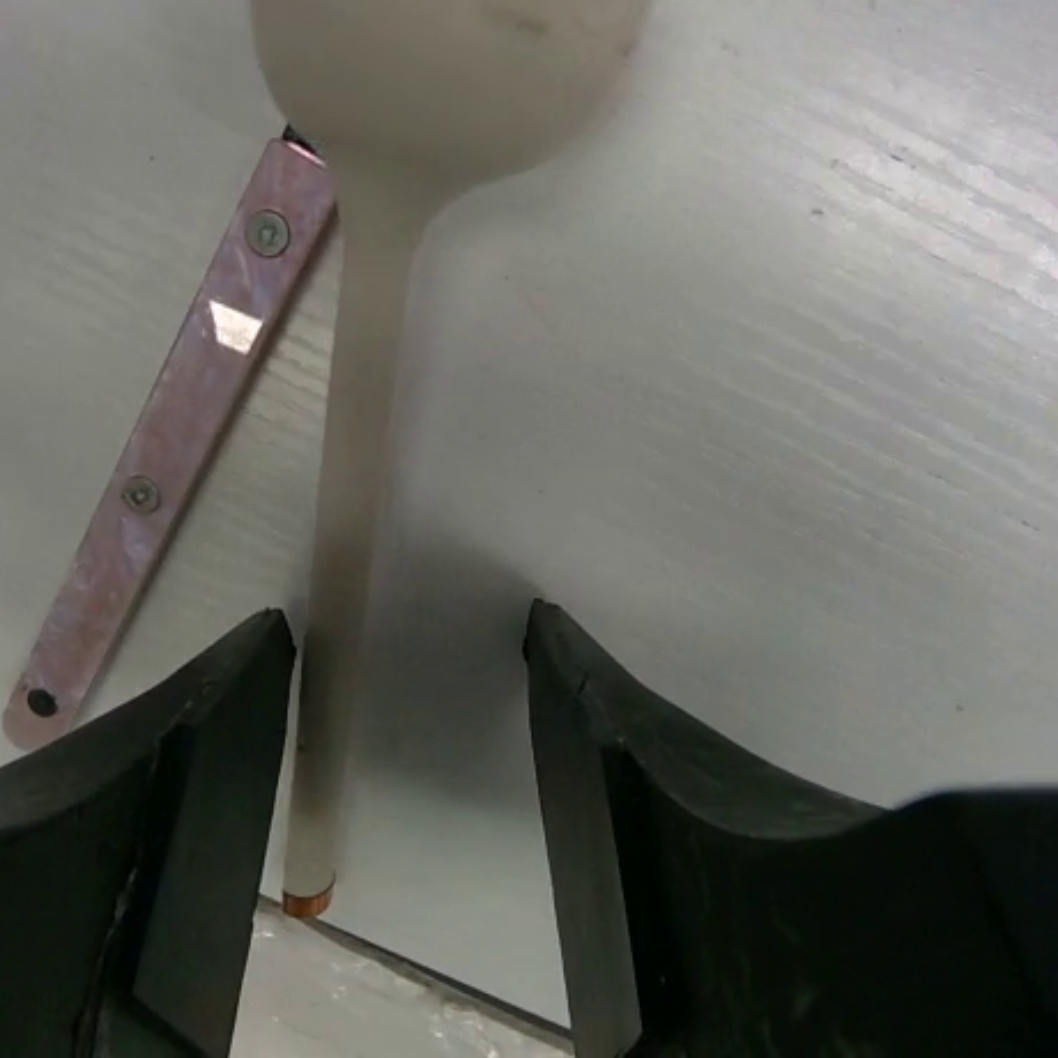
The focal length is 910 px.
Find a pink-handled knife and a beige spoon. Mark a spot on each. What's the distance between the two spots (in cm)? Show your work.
Pink-handled knife: pixel (169, 438), depth ≈ 14.8 cm
Beige spoon: pixel (353, 417), depth ≈ 14.1 cm
Offset across the image ≈ 3.1 cm
Depth offset = 14.8 − 14.1 = 0.7 cm
Straight-line distance = √(offset across the image² + depth offset²) = √(3.1² + 0.7²) = 3.2 cm
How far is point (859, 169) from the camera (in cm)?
12.1
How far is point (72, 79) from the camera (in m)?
0.132
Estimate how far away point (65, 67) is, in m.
0.132
